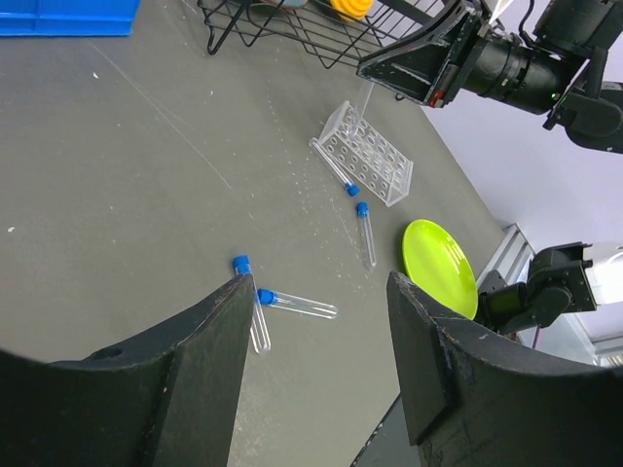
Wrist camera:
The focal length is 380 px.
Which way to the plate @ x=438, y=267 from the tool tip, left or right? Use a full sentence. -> The side of the gripper that the plate @ x=438, y=267 is on is the right.
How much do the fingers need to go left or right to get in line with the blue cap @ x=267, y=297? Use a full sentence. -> The side offset from the fingertips to the blue cap @ x=267, y=297 works out to 4 cm to the left.
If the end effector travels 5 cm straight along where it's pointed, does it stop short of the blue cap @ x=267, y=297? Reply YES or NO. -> YES
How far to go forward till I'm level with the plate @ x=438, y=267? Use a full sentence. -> Moving straight along its axis, the tool tip reaches the level of the plate @ x=438, y=267 after 23 cm.
